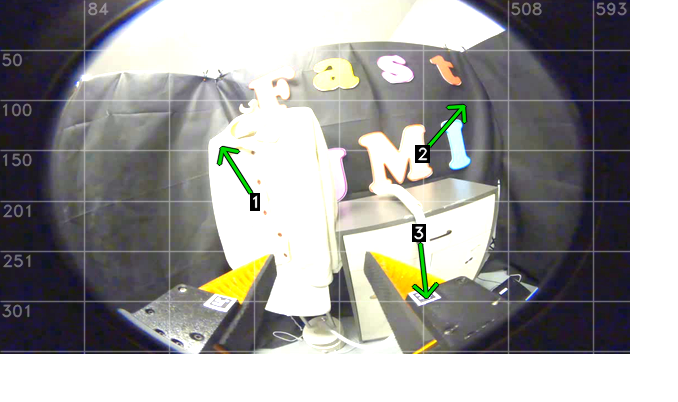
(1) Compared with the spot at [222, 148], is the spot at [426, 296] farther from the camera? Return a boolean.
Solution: False
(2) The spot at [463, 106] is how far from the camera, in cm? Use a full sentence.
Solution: Looking through the camera, the spot at [463, 106] is about 73.4 cm away.
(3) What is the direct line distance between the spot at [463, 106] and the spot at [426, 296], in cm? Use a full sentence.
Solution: The actual distance between the spot at [463, 106] and the spot at [426, 296] is close to 121.8 cm.
